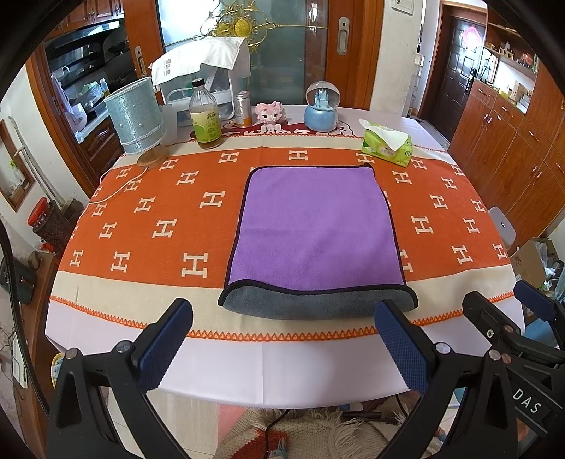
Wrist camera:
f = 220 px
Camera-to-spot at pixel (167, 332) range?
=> 81 millimetres.
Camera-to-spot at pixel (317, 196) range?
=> 420 millimetres.
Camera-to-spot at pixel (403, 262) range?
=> 339 millimetres.
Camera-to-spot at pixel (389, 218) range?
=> 384 millimetres.
